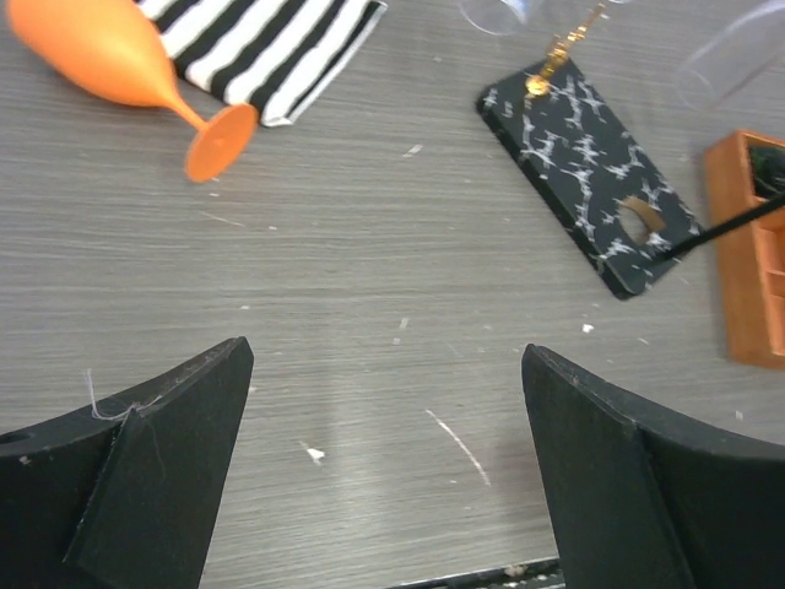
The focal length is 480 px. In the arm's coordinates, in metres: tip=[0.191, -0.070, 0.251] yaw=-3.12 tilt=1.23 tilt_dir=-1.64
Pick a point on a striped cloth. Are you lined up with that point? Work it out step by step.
Striped cloth: at (268, 54)
Where the gripper would land, going straight down: (310, 417)
Gap right in the image ≈ -0.063 m
Gap up in the image ≈ 0.325 m
Image right, in the arm's axes = (cos(yaw), sin(yaw)) = (cos(-3.12), sin(-3.12)) = (-1.000, -0.022)
Image up, in the arm's axes = (-sin(yaw), cos(yaw)) = (0.022, -1.000)
Move = gap right × image right + gap up × image up = -0.063 × (-1.000, -0.022) + 0.325 × (0.022, -1.000) = (0.070, -0.324) m
Goal = tip + move = (0.191, -0.070) + (0.070, -0.324) = (0.261, -0.394) m
Length of the move = √(0.070² + (-0.324)²) = 0.331 m
Lined up (within 0.02 m)? 0.331 ≥ 0.02, so no
